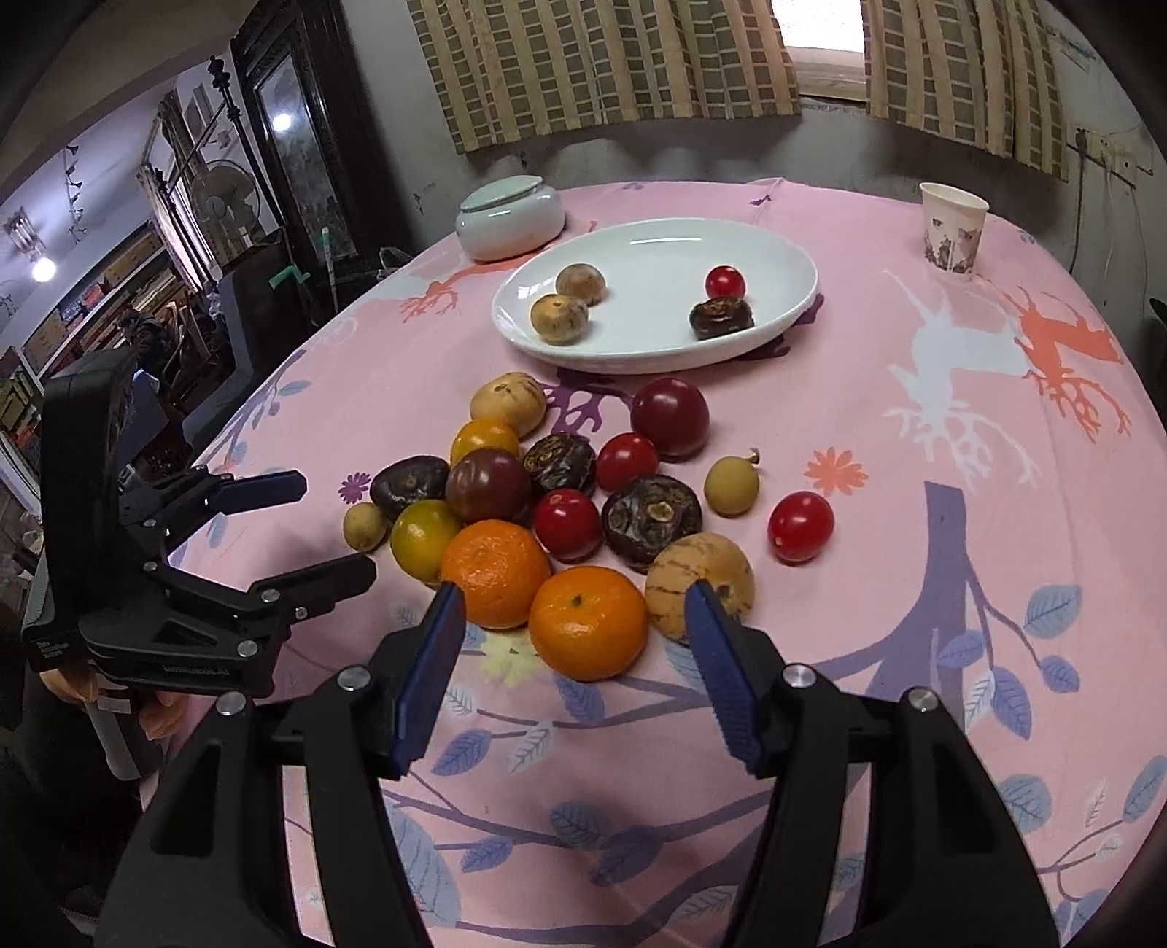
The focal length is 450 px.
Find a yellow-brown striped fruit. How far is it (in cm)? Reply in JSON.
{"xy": [711, 558], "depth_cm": 15.0}
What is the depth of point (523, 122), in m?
0.88
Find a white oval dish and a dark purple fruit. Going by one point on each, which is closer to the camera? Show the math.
White oval dish: at (654, 265), depth: about 37.7 cm
Dark purple fruit: at (654, 511), depth: about 18.6 cm
Comparison: 18.6 < 37.7
Closer: dark purple fruit
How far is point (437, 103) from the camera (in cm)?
97.4
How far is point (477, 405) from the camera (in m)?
0.26
